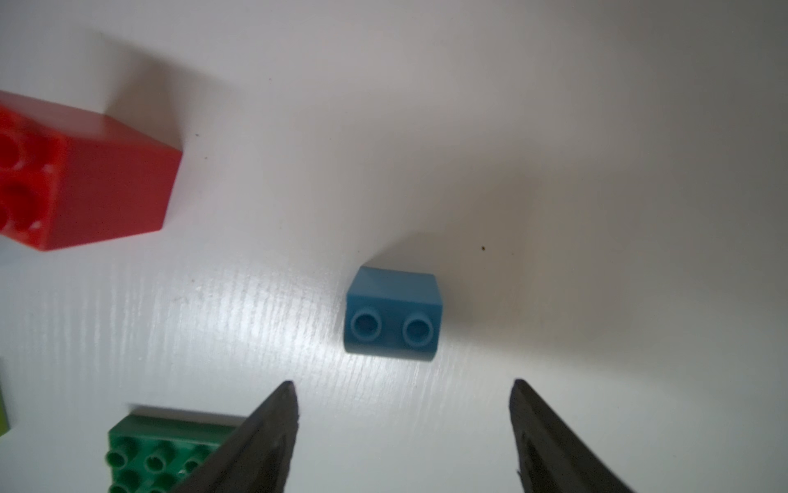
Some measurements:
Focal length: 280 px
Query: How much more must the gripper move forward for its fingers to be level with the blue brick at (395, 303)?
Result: About 0.8 cm, forward only.
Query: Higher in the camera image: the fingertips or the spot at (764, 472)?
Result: In the camera image, the fingertips appear higher than the spot at (764, 472).
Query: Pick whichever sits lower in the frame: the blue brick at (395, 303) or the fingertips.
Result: The fingertips are lower in the frame.
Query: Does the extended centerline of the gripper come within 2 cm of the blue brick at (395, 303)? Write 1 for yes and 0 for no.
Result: 0
